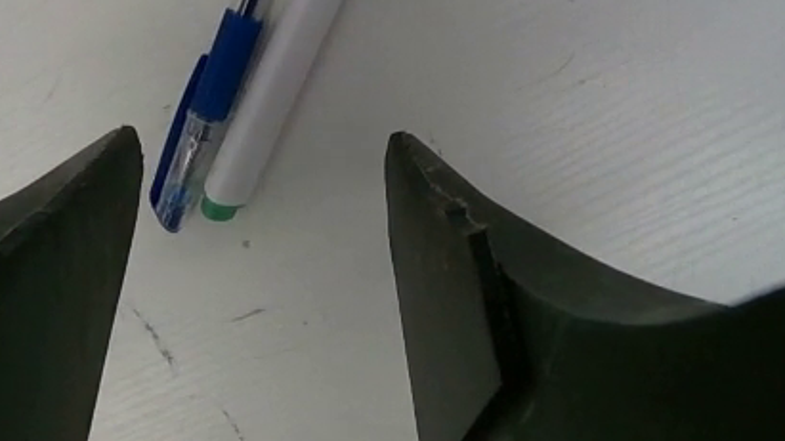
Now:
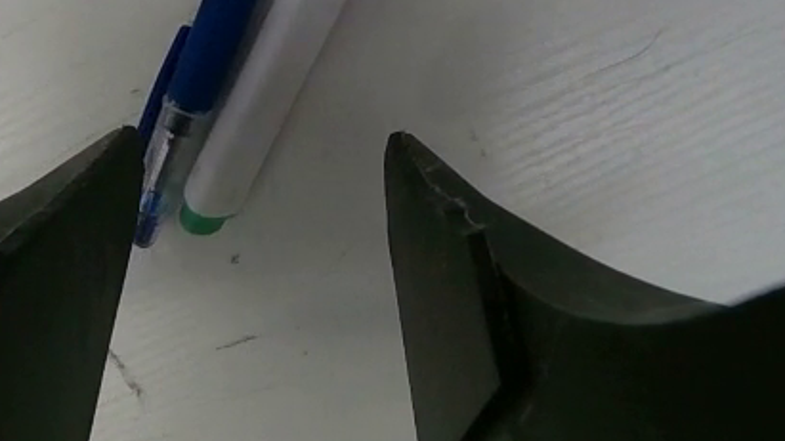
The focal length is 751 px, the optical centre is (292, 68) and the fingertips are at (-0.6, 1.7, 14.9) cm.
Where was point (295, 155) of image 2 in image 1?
[292, 156]
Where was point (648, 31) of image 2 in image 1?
[565, 53]
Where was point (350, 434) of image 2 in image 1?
[348, 395]
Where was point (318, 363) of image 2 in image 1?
[317, 332]
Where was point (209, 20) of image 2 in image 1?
[222, 49]
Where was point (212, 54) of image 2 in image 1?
[225, 75]
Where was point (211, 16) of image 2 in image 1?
[223, 46]
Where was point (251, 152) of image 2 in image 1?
[257, 153]
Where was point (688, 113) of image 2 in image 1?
[602, 118]
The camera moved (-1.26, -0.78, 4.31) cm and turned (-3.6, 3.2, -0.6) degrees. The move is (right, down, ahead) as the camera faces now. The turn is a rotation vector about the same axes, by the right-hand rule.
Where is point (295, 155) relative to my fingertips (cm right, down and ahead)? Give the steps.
Same point in image 1: (292, 156)
Lens distortion: small
With the camera's turn undone = (292, 156) rotated by (3.6, -3.2, 0.6) degrees = (249, 108)
Shift in y = 108 - 155 = -47 px
Pixels from centre = 108 - 68 = 40 px
Depth = (focal length * move down - pixels from centre * move ahead) / shift = (751 * (-0.78) - 40 * 4.31) / (-47) = (-585.78 - 172.4) / (-47) = -758.18 / (-47) = 16.1 cm
Right of the camera = (x - centre x) * depth / focal length = (295 - 292) * 16.1 / 751 = 0.1 cm
Down from the camera = (y - centre y) * depth / focal length = (155 - 68) * 16.1 / 751 = 1.9 cm
Offset = (right, down, depth) - fingertips = (0.1, 1.9, 16.1) - (-0.6, 1.7, 14.9) = (0.7, 0.2, 1.2) cm
Between the fingers? maybe
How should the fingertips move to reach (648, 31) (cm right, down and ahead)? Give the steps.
Same point in image 1: (565, 53)
Lens distortion: small
With the camera's turn undone = (565, 53) rotated by (3.6, -3.2, 0.6) degrees = (520, 9)
Shift in x = 520 - 648 = -128 px
Pixels from centre = 520 - 292 = 228 px
Depth = (focal length * move right - pixels from centre * move ahead) / shift = (751 * (-1.26) - 228 * 4.31) / (-128) = (-946.26 - 982.68) / (-128) = -1928.94 / (-128) = 15.1 cm
Right of the camera = (x - centre x) * depth / focal length = (648 - 292) * 15.1 / 751 = 7.2 cm
Down from the camera = (y - centre y) * depth / focal length = (31 - 68) * 15.1 / 751 = -0.7 cm
Offset = (right, down, depth) - fingertips = (7.2, -0.7, 15.1) - (-0.6, 1.7, 14.9) = (7.8, -2.4, 0.2) cm
Between the fingers? no
